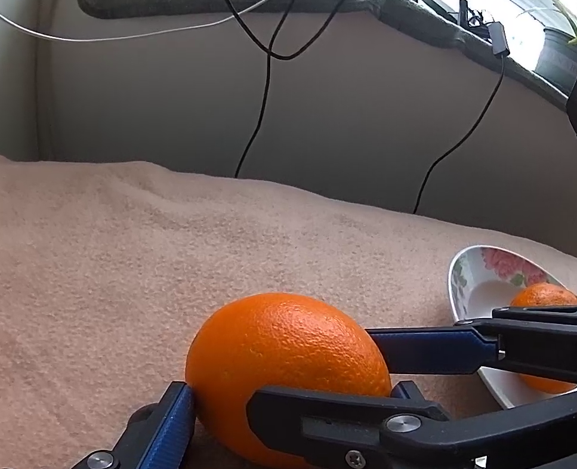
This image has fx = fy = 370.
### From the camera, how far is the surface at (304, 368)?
0.100 metres or so.

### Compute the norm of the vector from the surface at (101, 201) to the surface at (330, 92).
Roughly 0.268 metres in a straight line.

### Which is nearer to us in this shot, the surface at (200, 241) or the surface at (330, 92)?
The surface at (200, 241).

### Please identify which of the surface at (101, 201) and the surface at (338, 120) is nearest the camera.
The surface at (101, 201).

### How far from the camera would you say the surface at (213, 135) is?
That's 0.399 metres.

